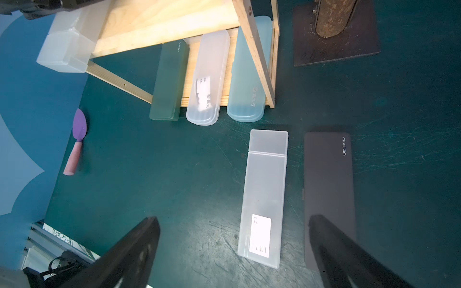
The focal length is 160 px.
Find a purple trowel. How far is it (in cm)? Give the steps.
Position in the image: (79, 127)
Edges: (70, 175), (82, 112)
Apparent size = √((82 - 70)² + (175 - 112)²) = 64 px
True size ≈ 20.7 cm
Depth = focal length × true size / apparent size = 160 × 20.7 / 64 = 51.8 cm
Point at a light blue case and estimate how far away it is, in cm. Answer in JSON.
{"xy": [247, 95], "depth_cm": 32.2}
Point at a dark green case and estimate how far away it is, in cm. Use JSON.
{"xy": [167, 96], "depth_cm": 39.1}
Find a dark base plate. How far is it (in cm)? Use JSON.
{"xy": [356, 42], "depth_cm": 30.4}
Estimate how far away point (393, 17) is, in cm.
29.2
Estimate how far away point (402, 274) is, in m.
0.224
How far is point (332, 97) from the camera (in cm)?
30.3
